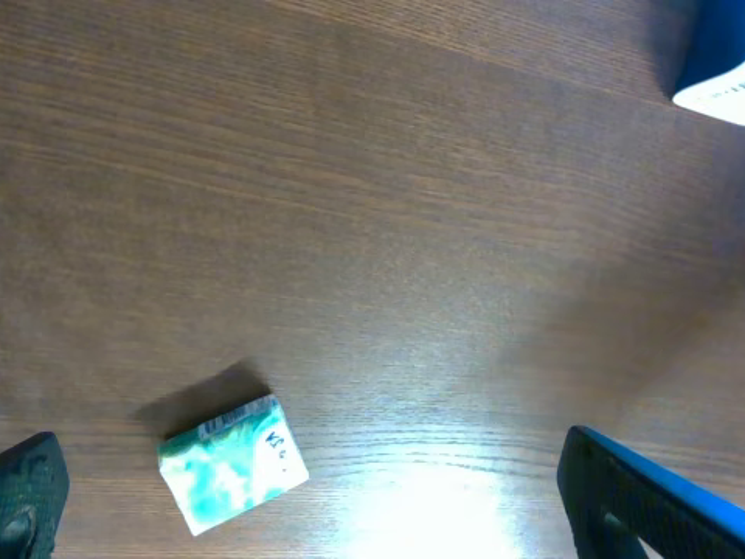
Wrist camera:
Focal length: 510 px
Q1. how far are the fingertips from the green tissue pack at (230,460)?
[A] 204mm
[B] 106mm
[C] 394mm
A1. A

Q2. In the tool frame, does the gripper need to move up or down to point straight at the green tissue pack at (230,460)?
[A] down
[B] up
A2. A

